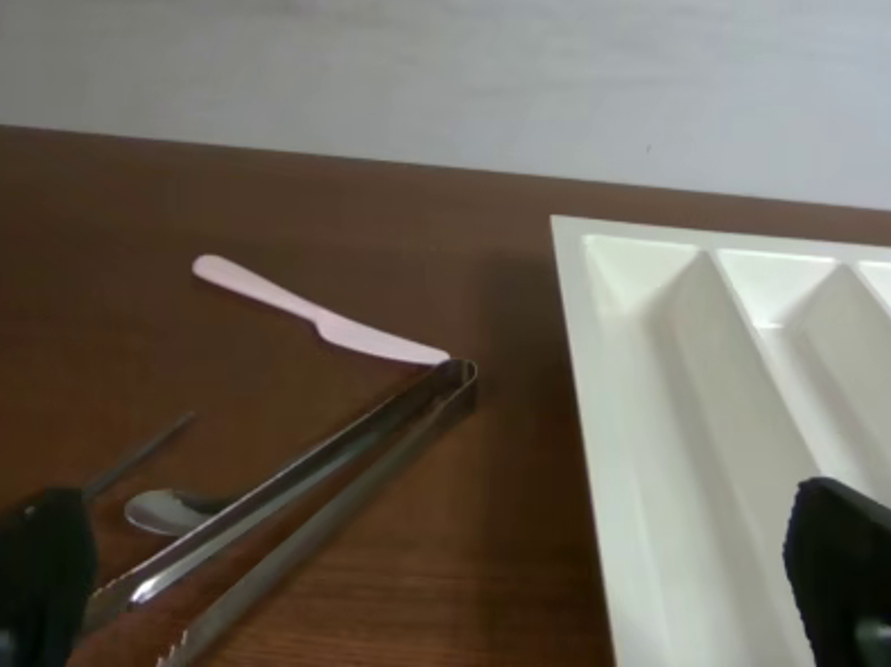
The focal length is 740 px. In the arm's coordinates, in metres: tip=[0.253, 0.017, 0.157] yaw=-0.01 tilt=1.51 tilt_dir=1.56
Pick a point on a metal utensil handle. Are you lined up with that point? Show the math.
Metal utensil handle: at (304, 541)
Where the gripper would land, going straight down: below the image
Gap right in the image: about -0.042 m
Gap up in the image: about 0.128 m
Image right, in the arm's axes = (cos(yaw), sin(yaw)) = (cos(-0.01), sin(-0.01)) = (1.000, -0.010)
Image up, in the arm's axes = (-sin(yaw), cos(yaw)) = (0.010, 1.000)
Move = gap right * image right + gap up * image up = -0.042 * (1.000, -0.010) + 0.128 * (0.010, 1.000) = (-0.041, 0.128) m
Target = tip + move = (0.253, 0.017) + (-0.041, 0.128) = (0.212, 0.145) m
Length of the move = sqrt((-0.041)^2 + 0.128^2) = 0.134 m
Lined up (within 0.02 m)? 0.134 >= 0.02, so no
